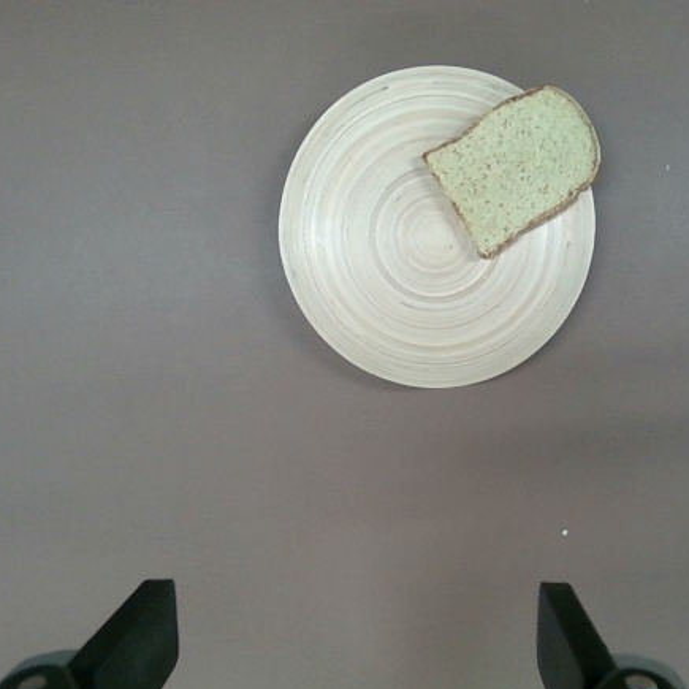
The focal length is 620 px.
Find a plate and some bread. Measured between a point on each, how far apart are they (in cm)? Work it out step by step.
Plate: at (388, 277), depth ~ 62.4 cm
Bread: at (523, 162), depth ~ 57.2 cm
Gap in the image plane ~ 16.1 cm
Depth gap = 62.4 - 57.2 = 5.2 cm
Straight-line distance = sqrt(gap in the image plane**2 + depth gap**2) = sqrt(16.1**2 + 5.2**2) = 16.9 cm
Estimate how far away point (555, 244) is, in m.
0.60
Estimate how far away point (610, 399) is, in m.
0.65
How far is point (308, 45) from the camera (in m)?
0.60
